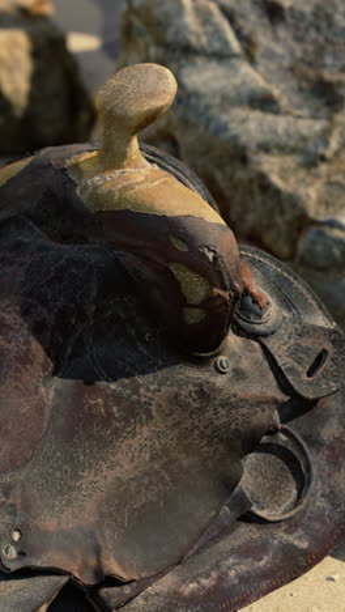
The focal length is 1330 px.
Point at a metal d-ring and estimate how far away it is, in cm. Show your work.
Position in the image: (306, 474)
Edge pixels: (277, 522), (301, 438)
Size in pixels = sqrt((301 - 277)^2 + (522 - 438)^2) = 87 px
True size ≈ 7.8 cm
Distance from the camera = focal length * true size / size in pixels = 1330 * 7.8 / 87 = 119.2 cm
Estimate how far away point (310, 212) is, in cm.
158.4
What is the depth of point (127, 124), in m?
1.02
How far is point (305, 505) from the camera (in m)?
1.17
